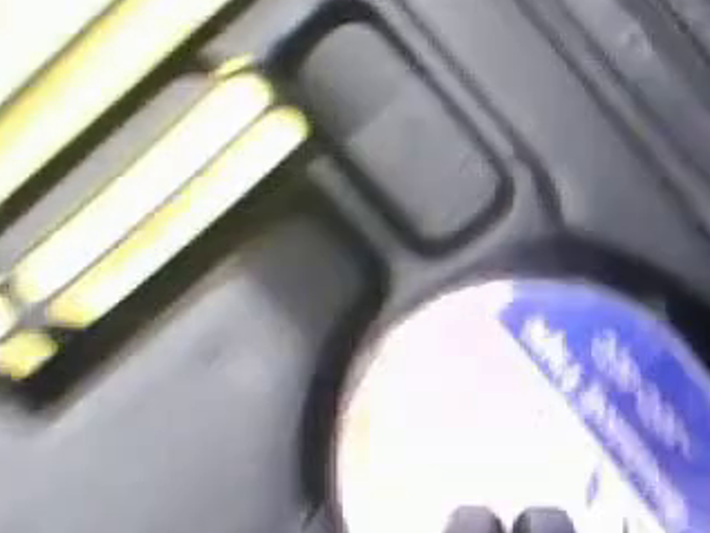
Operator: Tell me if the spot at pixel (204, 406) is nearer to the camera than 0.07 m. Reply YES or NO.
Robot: NO
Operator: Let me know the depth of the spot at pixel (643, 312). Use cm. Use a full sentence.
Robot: In this image, the depth of the spot at pixel (643, 312) is roughly 12.9 cm.
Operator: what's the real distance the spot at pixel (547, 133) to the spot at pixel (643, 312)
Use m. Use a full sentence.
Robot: The spot at pixel (547, 133) and the spot at pixel (643, 312) sit about 0.025 m from each other.
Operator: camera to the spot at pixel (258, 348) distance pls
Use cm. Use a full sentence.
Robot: Looking through the camera, the spot at pixel (258, 348) is about 14.4 cm away.
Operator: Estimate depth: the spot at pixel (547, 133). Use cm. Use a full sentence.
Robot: Relative to the camera, the spot at pixel (547, 133) sits at a depth of 13.2 cm.
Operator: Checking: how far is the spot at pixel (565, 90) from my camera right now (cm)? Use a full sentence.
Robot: Seen from the camera, the spot at pixel (565, 90) lies at a depth of 13.1 cm.
